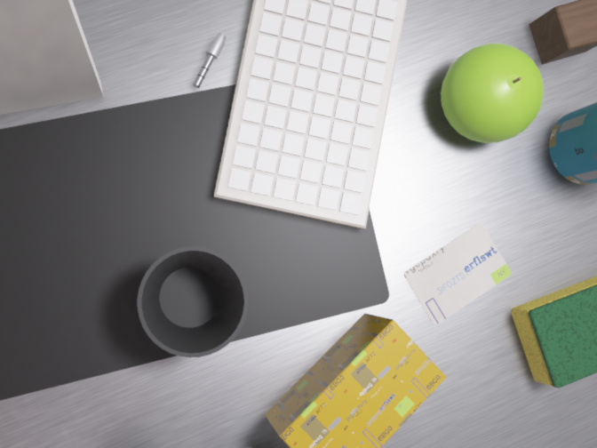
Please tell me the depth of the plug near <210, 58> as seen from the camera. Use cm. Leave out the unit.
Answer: 56.3
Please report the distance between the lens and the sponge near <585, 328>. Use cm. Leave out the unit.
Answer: 58.3
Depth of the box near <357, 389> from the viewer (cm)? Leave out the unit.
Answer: 50.2
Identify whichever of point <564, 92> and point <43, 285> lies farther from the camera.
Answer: point <564, 92>
